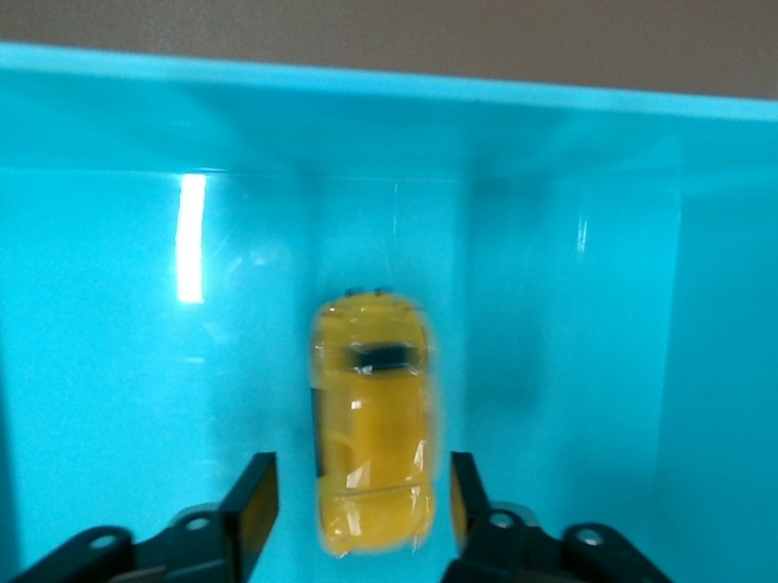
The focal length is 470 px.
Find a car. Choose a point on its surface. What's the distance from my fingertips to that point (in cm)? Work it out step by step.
Where the fingertips would meet: at (363, 474), depth ≈ 16.4 cm
Car: at (371, 418), depth ≈ 16.0 cm
Forward = object depth - fingertip depth = 16.0 - 16.4 = -0.4 cm
Right of the fingertips ≈ 0.3 cm
Down from the fingertips ≈ -2.1 cm
Straight-line distance = √(forward² + right² + down²) = √((-0.4)² + 0.3² + (-2.1)²) = 2.2 cm
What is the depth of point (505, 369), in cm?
21.1
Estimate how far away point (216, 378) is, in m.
0.19
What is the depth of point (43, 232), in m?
0.17
